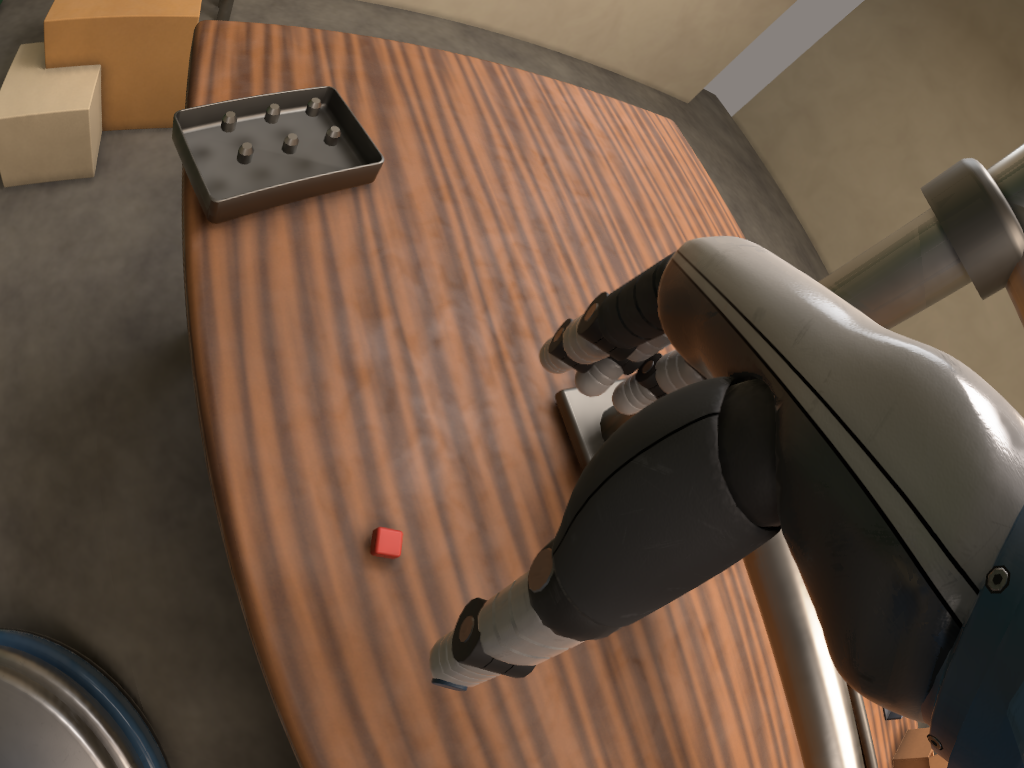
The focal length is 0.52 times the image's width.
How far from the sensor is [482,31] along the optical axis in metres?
2.476

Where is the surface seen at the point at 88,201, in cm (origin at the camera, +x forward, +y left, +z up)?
(107.6, 117.0, 50.4)

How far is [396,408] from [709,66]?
156.71 inches

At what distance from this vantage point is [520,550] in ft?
1.529

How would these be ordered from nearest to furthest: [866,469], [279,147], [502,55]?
[866,469] → [279,147] → [502,55]

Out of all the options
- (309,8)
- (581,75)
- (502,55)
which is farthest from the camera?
(581,75)

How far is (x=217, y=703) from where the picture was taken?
0.841 meters

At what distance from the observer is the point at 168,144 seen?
50.05 inches

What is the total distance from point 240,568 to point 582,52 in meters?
3.432

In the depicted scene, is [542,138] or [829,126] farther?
[829,126]

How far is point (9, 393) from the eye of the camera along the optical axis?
822 mm

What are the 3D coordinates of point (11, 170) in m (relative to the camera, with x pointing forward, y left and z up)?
(0.900, 1.366, 0.583)

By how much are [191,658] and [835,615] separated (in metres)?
1.186

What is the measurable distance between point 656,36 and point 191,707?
392.6cm

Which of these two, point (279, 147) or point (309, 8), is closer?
point (279, 147)

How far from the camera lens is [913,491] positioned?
0.061 m

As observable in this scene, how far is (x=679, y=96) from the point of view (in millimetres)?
3526

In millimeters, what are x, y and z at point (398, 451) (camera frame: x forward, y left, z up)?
(446, 97, -58)

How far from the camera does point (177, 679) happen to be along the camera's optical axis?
819 mm

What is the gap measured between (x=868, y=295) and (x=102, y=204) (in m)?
1.645

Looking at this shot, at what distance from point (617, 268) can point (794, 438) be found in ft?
2.182

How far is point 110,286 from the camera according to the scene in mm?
1049

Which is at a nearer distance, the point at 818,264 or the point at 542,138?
the point at 542,138
